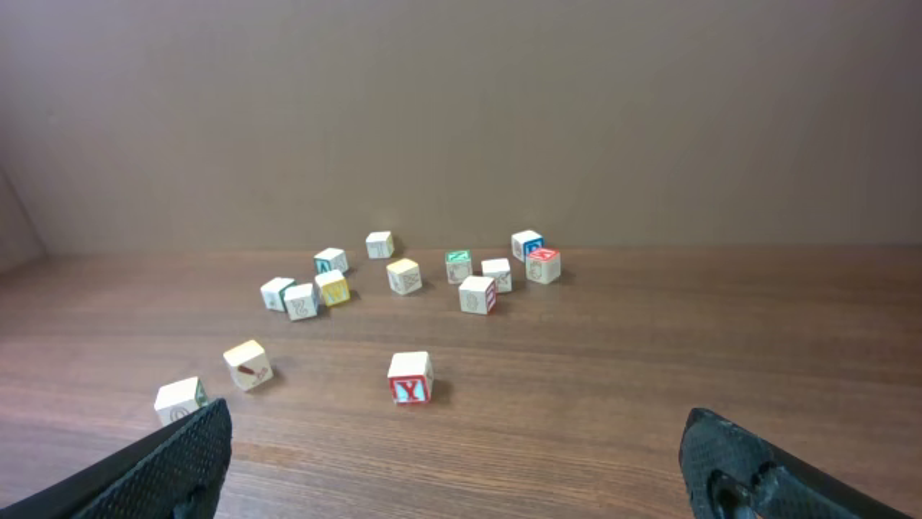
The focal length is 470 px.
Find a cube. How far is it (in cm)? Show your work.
Pixel: (411, 376)
Opposite edges: (410, 352), (410, 402)
Apparent span = 402 - 352 = 50 px
Actual span ≈ 4.1 cm
Distance from the camera = focal length · actual span / apparent span = 470 · 4.1 / 50 = 38.5 cm
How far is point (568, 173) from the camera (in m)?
0.58
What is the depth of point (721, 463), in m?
0.08
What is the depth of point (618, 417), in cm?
34.5
